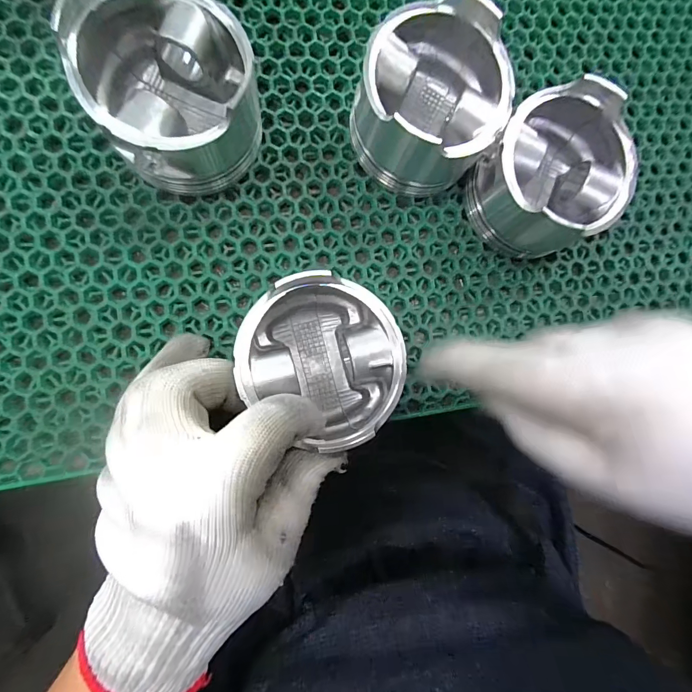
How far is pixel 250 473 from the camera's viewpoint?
137mm

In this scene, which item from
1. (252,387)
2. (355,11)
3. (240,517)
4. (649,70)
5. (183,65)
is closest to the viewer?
(240,517)

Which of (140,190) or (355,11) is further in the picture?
(355,11)

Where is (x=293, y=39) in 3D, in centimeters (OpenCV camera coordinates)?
(-3.1, -18.1, 22.5)

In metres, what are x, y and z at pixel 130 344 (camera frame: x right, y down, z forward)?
(-0.115, 0.000, 0.198)

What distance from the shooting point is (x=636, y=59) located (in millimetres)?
259

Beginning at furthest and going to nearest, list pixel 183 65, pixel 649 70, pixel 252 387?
1. pixel 649 70
2. pixel 183 65
3. pixel 252 387

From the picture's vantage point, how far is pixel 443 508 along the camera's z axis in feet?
0.978

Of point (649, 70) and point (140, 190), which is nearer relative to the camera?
point (140, 190)

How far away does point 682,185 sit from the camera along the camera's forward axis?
25.8 cm

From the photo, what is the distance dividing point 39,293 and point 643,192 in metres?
0.374

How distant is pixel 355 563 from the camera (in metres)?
0.258

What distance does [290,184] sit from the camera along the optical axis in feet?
0.716

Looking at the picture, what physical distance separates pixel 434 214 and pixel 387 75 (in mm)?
77

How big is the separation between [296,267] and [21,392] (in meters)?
0.156

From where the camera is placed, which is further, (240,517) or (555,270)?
(555,270)

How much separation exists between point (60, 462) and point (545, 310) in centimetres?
29.2

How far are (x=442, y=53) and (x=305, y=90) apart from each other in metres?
0.079

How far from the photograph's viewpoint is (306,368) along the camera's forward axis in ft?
0.670

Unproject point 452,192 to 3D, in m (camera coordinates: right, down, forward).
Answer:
(0.066, -0.095, 0.233)

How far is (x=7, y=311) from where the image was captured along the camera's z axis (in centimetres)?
19.1

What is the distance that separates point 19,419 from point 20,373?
0.077 ft

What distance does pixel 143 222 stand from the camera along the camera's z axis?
0.205 m
